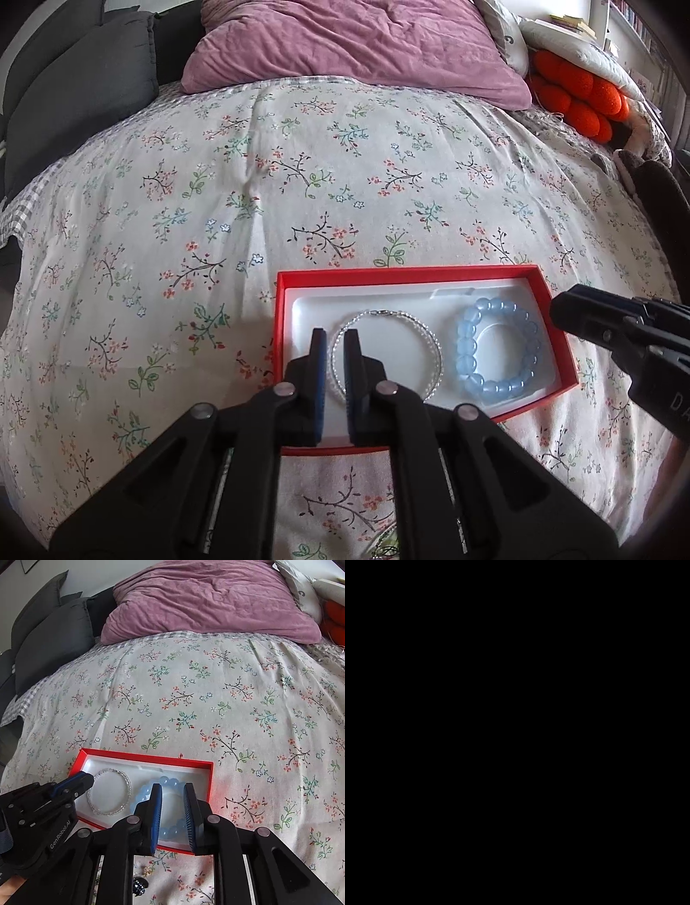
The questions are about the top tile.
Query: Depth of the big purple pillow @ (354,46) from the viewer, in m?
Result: 0.376 m
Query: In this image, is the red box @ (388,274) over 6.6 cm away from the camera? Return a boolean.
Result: true
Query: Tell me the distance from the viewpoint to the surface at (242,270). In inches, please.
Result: 7.7 in
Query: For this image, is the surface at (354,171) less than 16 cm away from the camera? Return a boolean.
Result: false
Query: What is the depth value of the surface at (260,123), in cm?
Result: 26.9 cm
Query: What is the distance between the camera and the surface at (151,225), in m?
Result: 0.220 m
